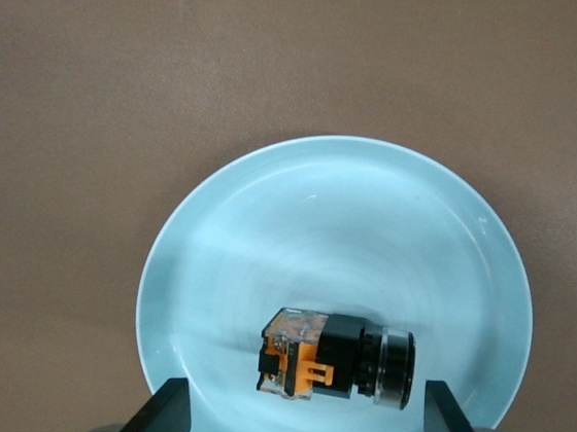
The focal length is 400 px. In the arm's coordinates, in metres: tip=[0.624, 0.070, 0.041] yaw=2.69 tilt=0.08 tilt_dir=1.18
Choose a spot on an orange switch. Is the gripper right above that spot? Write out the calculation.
Orange switch: pixel (337, 356)
Where the gripper would land: (308, 391)
Gap right in the image ≈ 0.012 m
Gap up in the image ≈ 0.016 m
Image right, in the arm's axes = (cos(yaw), sin(yaw)) = (cos(2.69), sin(2.69)) = (-0.900, 0.436)
Image up, in the arm's axes = (-sin(yaw), cos(yaw)) = (-0.436, -0.900)
Move = gap right × image right + gap up × image up = 0.012 × (-0.900, 0.436) + 0.016 × (-0.436, -0.900) = (-0.018, -0.009) m
New position = tip + move = (0.624, 0.070) + (-0.018, -0.009) = (0.606, 0.061) m
Distance to move = √((-0.018)² + (-0.009)²) = 0.02012 m
Lined up (within 0.02 m)? 0.02012 ≥ 0.02, so no
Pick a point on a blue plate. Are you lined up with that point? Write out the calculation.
Blue plate: pixel (309, 194)
Where the gripper would land: (308, 391)
Gap right in the image ≈ 0.001 m
Gap up in the image ≈ 0.084 m
Image right, in the arm's axes = (cos(yaw), sin(yaw)) = (cos(2.69), sin(2.69)) = (-0.900, 0.436)
Image up, in the arm's axes = (-sin(yaw), cos(yaw)) = (-0.436, -0.900)
Move = gap right × image right + gap up × image up = 0.001 × (-0.900, 0.436) + 0.084 × (-0.436, -0.900) = (-0.038, -0.075) m
New position = tip + move = (0.624, 0.070) + (-0.038, -0.075) = (0.586, -0.005) m
Distance to move = √((-0.038)² + (-0.075)²) = 0.084 m
Lined up (within 0.02 m)? 0.084 ≥ 0.02, so no
